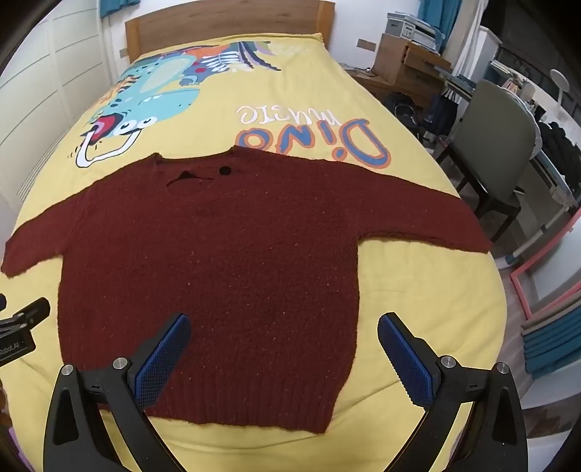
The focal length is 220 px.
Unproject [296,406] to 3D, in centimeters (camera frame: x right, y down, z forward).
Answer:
(1.2, 18.8, 21.7)

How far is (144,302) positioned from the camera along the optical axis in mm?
245

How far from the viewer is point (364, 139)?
49.4 centimetres

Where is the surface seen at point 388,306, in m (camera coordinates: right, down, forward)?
(0.145, 0.084, 0.288)

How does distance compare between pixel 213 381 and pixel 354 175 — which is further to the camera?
pixel 354 175

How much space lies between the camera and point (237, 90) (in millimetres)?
615

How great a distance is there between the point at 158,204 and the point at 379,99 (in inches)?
68.82

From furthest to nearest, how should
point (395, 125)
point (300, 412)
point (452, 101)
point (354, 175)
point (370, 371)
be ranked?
point (452, 101), point (395, 125), point (354, 175), point (370, 371), point (300, 412)

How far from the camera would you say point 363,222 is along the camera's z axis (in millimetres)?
343

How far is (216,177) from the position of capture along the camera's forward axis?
1.165ft

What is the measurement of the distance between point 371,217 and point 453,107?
5.699 ft

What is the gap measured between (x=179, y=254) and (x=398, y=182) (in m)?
0.430

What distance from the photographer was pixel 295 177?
0.366 meters

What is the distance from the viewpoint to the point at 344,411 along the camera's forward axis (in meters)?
0.220

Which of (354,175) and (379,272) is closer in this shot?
(379,272)

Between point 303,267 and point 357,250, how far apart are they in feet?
0.288

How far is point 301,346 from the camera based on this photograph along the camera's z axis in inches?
9.87

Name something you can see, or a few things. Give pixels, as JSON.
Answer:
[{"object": "wooden headboard", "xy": [225, 25]}, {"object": "wooden desk", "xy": [410, 61]}, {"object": "grey chair", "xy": [498, 145]}]
